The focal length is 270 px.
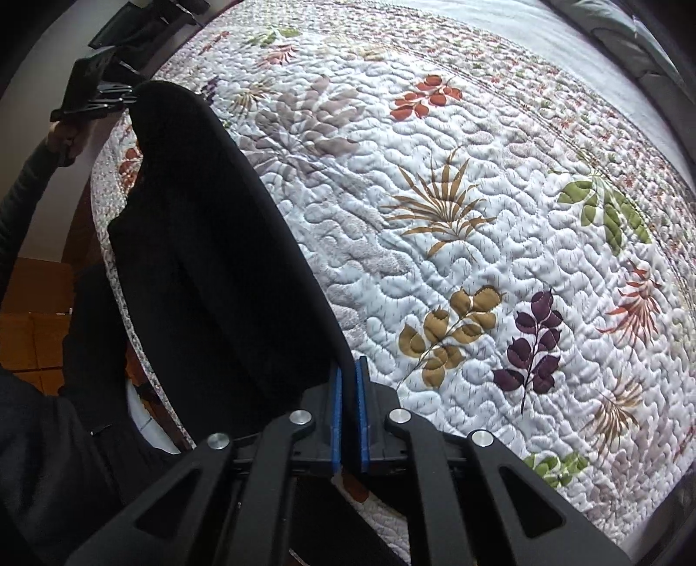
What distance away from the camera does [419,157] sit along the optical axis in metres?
0.219

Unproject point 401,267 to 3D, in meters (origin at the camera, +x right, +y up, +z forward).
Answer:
(0.044, 0.024, 0.214)

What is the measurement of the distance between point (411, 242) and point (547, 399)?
0.180 metres

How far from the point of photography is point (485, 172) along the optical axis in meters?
0.200

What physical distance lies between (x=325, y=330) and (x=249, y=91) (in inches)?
15.31

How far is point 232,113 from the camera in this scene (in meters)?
0.298

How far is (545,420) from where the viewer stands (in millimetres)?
163

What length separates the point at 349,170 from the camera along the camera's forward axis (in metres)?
0.236

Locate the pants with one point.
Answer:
[204,243]

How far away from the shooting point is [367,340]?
0.708ft

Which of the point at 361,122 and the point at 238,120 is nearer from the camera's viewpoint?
the point at 361,122

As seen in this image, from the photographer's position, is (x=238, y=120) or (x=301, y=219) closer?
(x=301, y=219)

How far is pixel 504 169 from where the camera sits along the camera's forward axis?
194 mm

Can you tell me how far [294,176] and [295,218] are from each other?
50 mm

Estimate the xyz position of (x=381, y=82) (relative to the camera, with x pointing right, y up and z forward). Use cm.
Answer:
(4.0, 25.4, 24.0)

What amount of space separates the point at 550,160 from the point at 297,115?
0.283m

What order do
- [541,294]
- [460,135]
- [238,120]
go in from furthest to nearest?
[238,120]
[460,135]
[541,294]

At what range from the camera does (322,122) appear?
250mm
